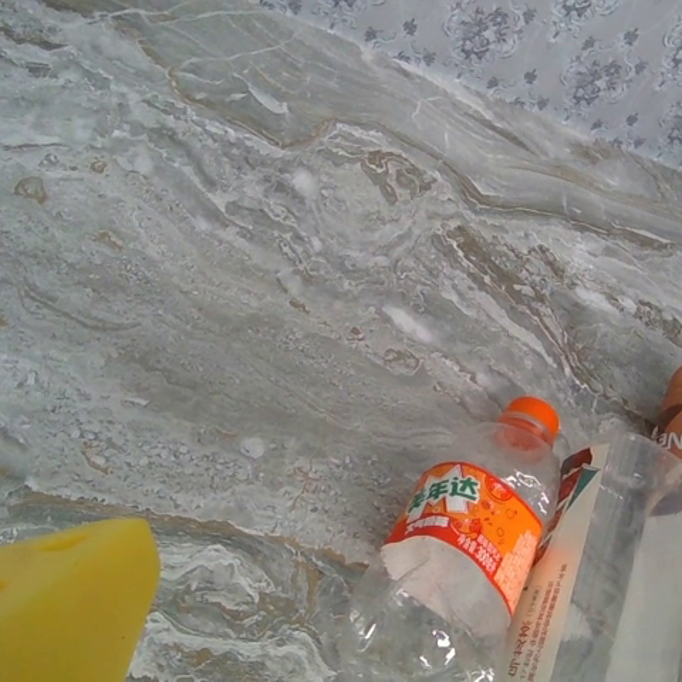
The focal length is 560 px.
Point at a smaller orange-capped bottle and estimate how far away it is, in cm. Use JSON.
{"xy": [435, 600], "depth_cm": 19.7}
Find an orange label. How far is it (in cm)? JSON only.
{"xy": [461, 505], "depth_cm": 22.5}
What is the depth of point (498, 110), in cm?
47.3
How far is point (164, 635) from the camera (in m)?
0.206
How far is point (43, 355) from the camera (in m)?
0.235
